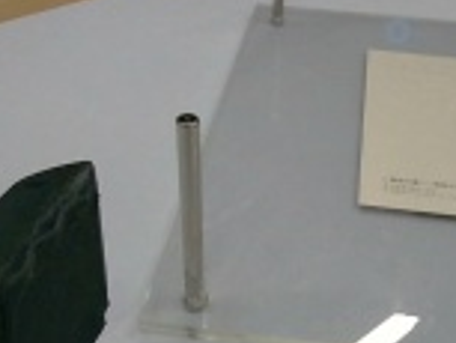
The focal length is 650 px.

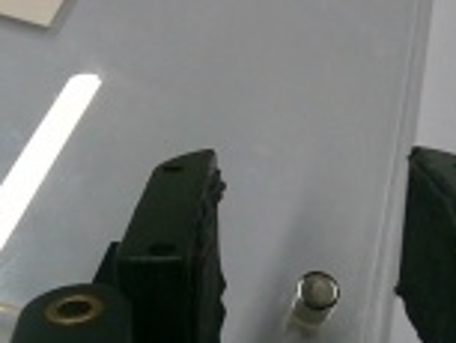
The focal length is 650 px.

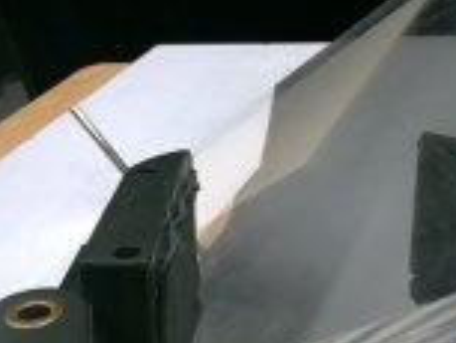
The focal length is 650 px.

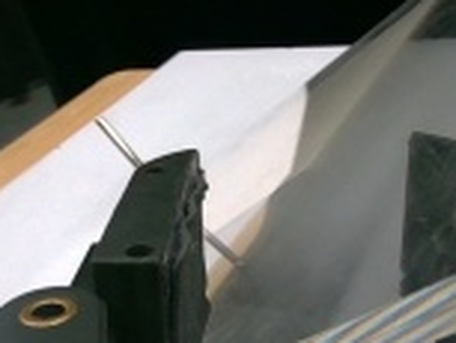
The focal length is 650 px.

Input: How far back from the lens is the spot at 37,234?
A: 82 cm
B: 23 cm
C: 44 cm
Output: C
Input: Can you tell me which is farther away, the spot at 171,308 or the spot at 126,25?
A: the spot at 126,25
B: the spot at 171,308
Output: A
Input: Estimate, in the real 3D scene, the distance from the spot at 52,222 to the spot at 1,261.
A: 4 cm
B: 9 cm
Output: A
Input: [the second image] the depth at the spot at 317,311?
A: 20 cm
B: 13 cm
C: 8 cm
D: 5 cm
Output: B
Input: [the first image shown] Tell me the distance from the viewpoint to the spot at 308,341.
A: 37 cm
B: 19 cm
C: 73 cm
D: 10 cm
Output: B
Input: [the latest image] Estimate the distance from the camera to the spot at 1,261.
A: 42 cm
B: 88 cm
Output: A
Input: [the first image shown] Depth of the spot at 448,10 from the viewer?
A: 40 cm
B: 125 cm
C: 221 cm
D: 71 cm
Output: A
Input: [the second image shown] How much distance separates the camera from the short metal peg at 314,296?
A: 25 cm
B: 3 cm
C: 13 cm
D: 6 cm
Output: C
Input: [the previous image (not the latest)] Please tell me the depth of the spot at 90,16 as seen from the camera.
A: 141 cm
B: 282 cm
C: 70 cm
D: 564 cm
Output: A
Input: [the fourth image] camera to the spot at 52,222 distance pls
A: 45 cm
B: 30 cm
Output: A
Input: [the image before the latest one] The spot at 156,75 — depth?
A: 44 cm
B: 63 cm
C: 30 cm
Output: B
